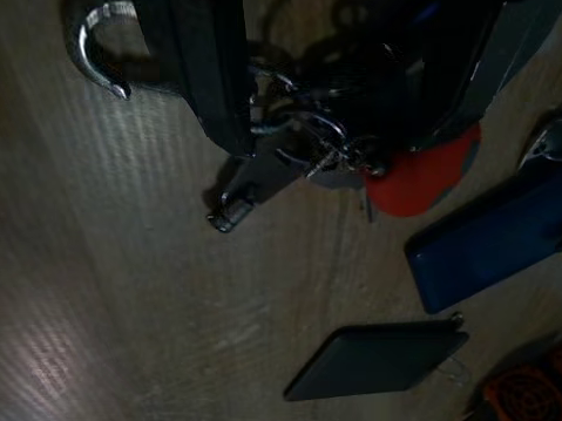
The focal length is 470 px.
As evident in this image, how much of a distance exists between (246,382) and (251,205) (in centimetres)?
13.4

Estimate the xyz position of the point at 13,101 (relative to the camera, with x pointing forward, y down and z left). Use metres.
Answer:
(0.107, -0.025, 0.061)

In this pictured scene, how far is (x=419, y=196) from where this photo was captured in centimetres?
14.2

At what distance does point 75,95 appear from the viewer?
11.1cm

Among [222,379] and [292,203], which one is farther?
[222,379]

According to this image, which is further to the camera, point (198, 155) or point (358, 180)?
point (358, 180)

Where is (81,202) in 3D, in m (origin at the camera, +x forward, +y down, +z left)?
(0.132, -0.002, 0.056)

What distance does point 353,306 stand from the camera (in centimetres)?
22.7

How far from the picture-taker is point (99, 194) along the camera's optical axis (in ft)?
0.434

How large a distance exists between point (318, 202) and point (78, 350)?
0.106m

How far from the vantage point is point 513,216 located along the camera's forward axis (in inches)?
8.11

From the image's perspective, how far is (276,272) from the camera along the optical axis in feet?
0.612

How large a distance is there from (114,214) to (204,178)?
0.093 feet

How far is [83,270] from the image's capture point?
150mm

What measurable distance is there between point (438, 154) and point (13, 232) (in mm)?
123

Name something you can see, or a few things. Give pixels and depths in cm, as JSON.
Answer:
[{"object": "keys", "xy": [303, 141], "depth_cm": 13.7}]

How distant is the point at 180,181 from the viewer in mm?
138
